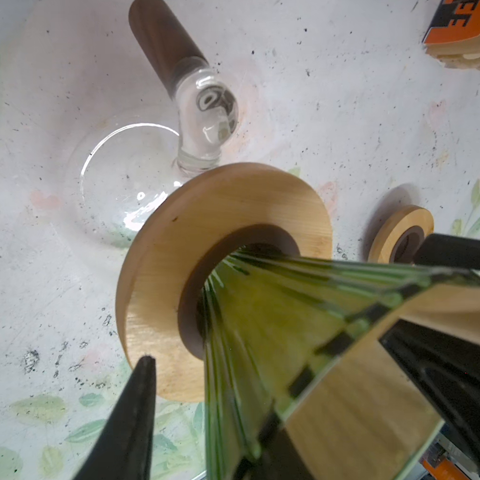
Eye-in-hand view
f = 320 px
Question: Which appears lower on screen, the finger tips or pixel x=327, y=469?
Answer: pixel x=327, y=469

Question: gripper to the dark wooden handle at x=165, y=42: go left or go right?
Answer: left

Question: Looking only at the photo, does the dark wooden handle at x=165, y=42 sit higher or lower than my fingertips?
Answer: higher

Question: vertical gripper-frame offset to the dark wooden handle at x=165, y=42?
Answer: up 0.079m

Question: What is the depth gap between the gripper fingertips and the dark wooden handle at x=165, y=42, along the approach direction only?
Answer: around 0.086m

